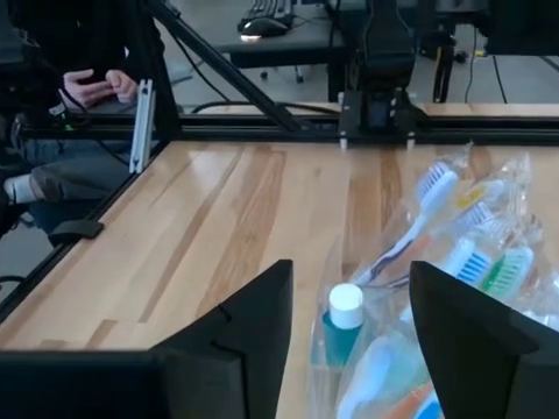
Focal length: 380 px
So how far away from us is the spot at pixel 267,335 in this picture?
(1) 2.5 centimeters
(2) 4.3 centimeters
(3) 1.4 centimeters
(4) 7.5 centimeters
(4)
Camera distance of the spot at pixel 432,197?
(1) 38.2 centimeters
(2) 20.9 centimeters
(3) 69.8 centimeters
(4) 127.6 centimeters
(2)
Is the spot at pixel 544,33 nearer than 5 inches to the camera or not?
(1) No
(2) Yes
(1)
